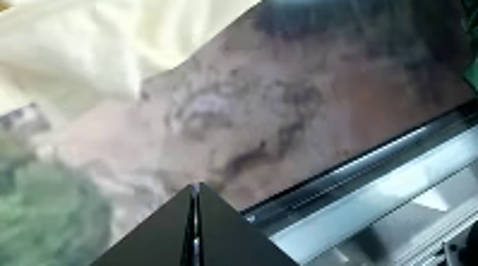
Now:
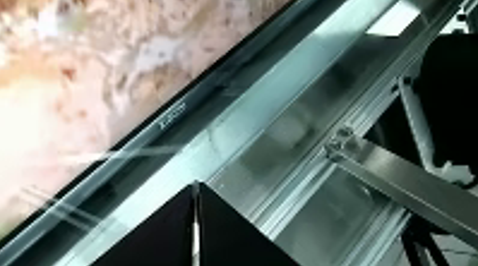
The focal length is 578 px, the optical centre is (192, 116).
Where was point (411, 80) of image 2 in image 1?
[457, 248]
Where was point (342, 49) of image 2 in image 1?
[391, 206]
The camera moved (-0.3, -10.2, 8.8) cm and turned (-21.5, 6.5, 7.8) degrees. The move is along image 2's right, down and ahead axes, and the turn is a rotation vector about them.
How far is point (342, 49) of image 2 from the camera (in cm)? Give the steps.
Match in image 1: (391, 206)
Lens distortion: small
Corrected for the turn = (391, 206) rotated by (21.5, -6.5, -7.8) degrees = (318, -36)
Shift in y = -36 - 49 = -85 px
Pixels from centre = -36 - 116 = -152 px
Depth = (focal length * move down - pixels from centre * move ahead) / shift = (578 * (-10.2) - (-152) * 8.8) / (-85) = (-5895.6 - (-1337.6)) / (-85) = -4558 / (-85) = 53.6 cm
